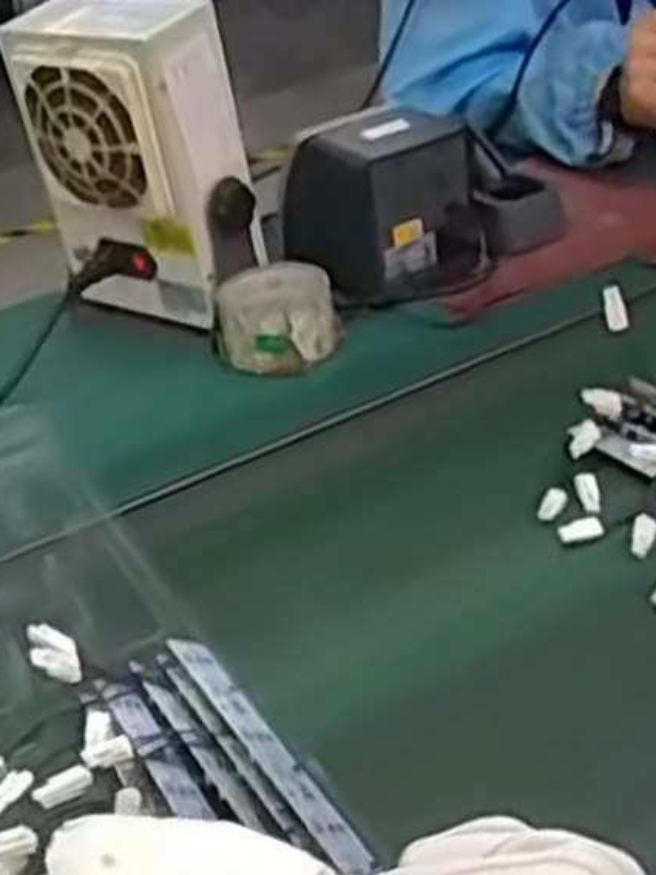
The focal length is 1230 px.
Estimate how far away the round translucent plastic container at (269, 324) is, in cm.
91.6
